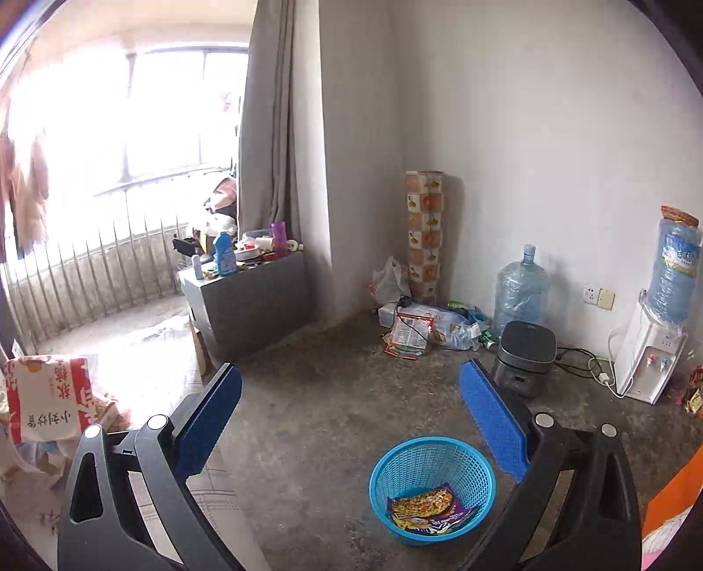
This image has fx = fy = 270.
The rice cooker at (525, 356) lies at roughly 76.9 cm from the camera.
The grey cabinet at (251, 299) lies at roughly 117.6 cm from the camera.
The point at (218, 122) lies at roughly 201.3 cm from the camera.
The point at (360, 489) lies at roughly 59.9 cm from the camera.
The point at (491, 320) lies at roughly 131.3 cm from the camera.
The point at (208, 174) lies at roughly 203.4 cm from the camera.
